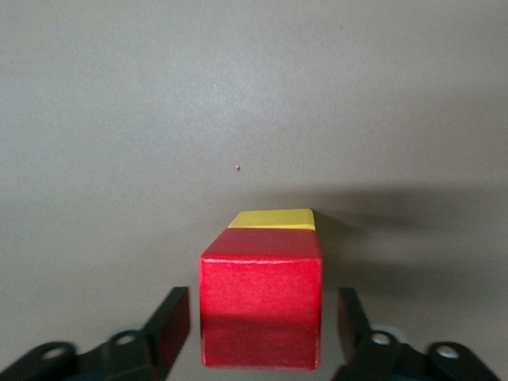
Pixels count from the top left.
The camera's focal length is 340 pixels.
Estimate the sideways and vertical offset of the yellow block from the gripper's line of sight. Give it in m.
0.003 to the right; 0.031 up
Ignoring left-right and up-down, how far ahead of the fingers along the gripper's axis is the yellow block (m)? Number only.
0.043
